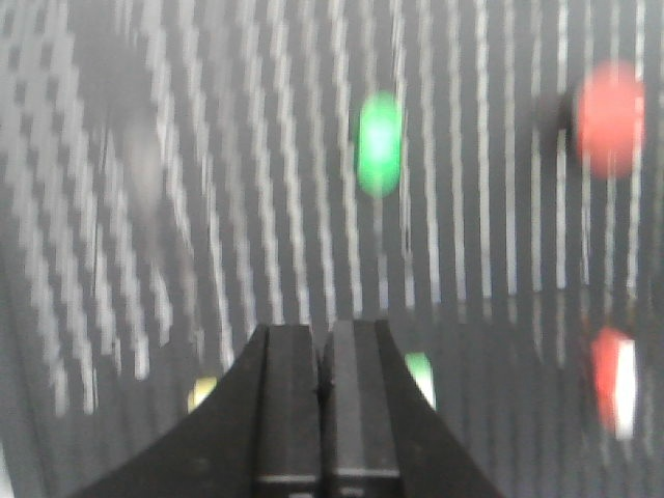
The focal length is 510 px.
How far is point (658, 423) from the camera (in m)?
0.344
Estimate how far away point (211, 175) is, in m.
0.283
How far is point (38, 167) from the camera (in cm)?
27.5
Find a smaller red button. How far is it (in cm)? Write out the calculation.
Location: (611, 118)
Edge pixels: (610, 62), (610, 175)
Span in pixels = 175 - 62 = 113 px
Real span: about 6.5 cm
Distance from the camera = focal length * real span / span in pixels = 510 * 6.5 / 113 = 29.3 cm
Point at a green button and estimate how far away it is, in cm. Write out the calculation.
Location: (381, 143)
Edge pixels: (379, 91), (379, 197)
Span in pixels = 197 - 91 = 106 px
Real span: about 5.9 cm
Distance from the camera = focal length * real span / span in pixels = 510 * 5.9 / 106 = 28.4 cm
